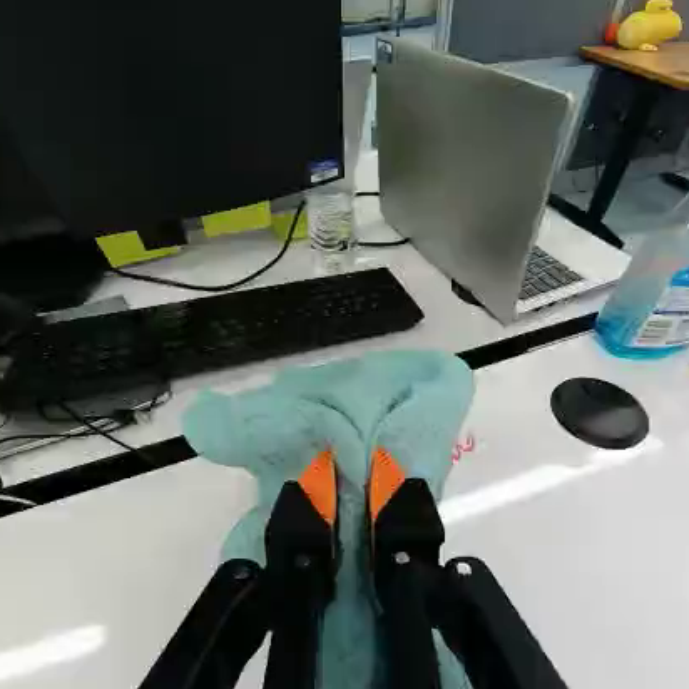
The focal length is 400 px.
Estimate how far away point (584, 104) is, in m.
1.978
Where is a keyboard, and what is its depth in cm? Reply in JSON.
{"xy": [213, 335], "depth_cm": 43.3}
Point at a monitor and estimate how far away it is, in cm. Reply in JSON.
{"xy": [89, 84], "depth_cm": 28.8}
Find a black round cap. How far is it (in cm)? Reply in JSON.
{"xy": [601, 412], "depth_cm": 39.6}
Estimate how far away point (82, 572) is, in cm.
30.5
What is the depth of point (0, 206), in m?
0.324
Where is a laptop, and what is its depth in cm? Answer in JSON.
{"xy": [472, 151], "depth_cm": 40.6}
